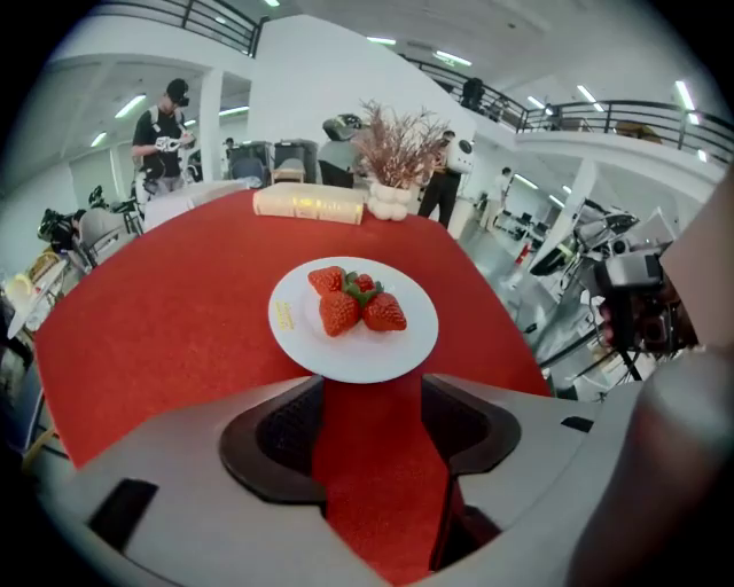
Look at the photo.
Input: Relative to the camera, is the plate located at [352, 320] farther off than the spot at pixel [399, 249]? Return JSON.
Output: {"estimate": false}
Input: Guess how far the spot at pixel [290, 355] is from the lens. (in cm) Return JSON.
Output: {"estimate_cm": 10.6}
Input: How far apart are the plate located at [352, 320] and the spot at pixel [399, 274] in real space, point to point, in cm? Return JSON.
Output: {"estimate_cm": 9.9}
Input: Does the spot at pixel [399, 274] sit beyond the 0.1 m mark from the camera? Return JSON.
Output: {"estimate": true}
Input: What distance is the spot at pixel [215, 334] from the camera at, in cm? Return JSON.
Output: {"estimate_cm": 10.6}
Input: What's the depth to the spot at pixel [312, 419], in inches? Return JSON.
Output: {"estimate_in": 2.8}
